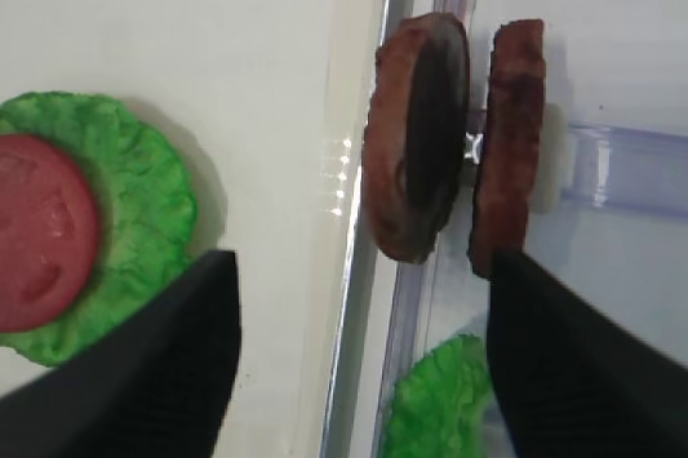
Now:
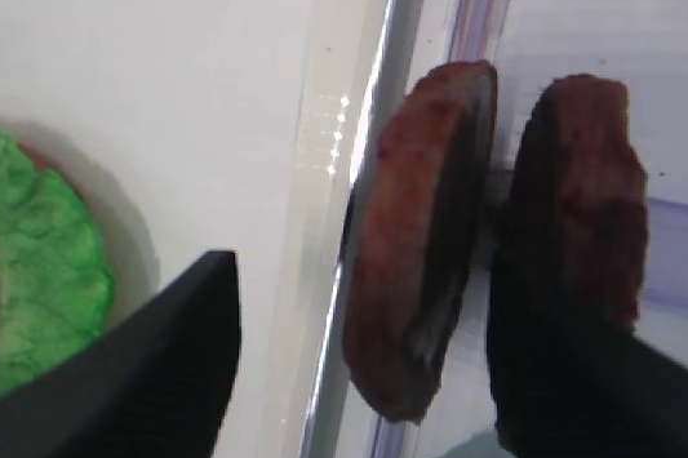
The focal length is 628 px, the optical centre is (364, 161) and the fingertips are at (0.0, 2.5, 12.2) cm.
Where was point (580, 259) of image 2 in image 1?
[502, 113]
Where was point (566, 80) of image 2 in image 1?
[507, 25]
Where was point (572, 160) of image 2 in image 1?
[499, 58]
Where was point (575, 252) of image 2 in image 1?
[499, 109]
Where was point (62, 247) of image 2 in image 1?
[158, 180]
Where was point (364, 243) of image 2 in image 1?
[369, 116]
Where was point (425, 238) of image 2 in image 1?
[406, 109]
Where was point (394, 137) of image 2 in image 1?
[385, 50]
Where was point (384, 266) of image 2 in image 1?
[381, 128]
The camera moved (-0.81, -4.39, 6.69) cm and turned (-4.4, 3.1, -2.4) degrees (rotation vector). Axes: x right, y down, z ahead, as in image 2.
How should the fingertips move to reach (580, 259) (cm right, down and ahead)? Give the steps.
In image 1: (502, 113)
Lens distortion: small
Without the rotation = (502, 113) rotated by (4.4, -3.1, 2.4) degrees = (471, 70)
Parallax in y = 70 - 259 = -189 px
Pixels from centre = 70 - 161 = -91 px
Depth = (focal length · move down - pixels from centre · move ahead) / parallax = (628 · (-4.39) - (-91) · 6.69) / (-189) = (-2756.92 - (-608.79)) / (-189) = -2148.13 / (-189) = 11.4 cm
Right of the camera = (x - centre x) · depth / focal length = (580 - 364) · 11.4 / 628 = 3.9 cm
Down from the camera = (y - centre y) · depth / focal length = (259 - 161) · 11.4 / 628 = 1.8 cm
Offset = (right, down, depth) - fingertips = (3.9, 1.8, 11.4) - (0.0, 2.5, 12.2) = (3.9, -0.7, -0.8) cm
Would the fingertips close on that exact spot? maybe
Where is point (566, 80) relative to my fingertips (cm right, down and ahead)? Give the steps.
In image 1: (507, 25)
Lens distortion: small
Without the rotation = (507, 25) rotated by (4.4, -3.1, 2.4) degrees = (481, -19)
Parallax in y = -19 - 80 = -99 px
Pixels from centre = -19 - 161 = -180 px
Depth = (focal length · move down - pixels from centre · move ahead) / parallax = (628 · (-4.39) - (-180) · 6.69) / (-99) = (-2756.92 - (-1204.2)) / (-99) = -1552.72 / (-99) = 15.7 cm
Right of the camera = (x - centre x) · depth / focal length = (566 - 364) · 15.7 / 628 = 5.0 cm
Down from the camera = (y - centre y) · depth / focal length = (80 - 161) · 15.7 / 628 = -2.0 cm
Offset = (right, down, depth) - fingertips = (5.0, -2.0, 15.7) - (0.0, 2.5, 12.2) = (5.0, -4.5, 3.5) cm
Would the fingertips close on that exact spot? no
